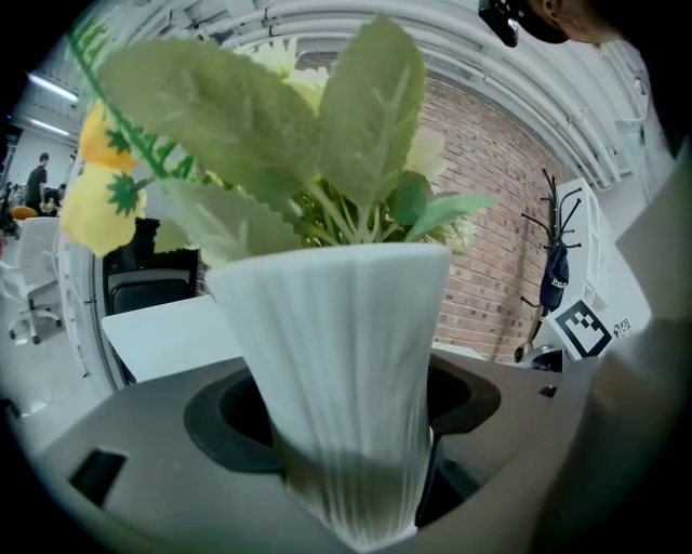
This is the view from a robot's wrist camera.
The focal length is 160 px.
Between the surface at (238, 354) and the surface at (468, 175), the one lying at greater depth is the surface at (468, 175).
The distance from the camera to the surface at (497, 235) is 0.702 meters.
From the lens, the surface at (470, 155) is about 0.673 meters away.
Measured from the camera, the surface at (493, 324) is 0.736 meters away.
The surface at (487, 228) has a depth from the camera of 0.701 meters.
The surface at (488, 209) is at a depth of 0.692 meters.
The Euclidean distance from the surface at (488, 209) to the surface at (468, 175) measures 0.212 meters.
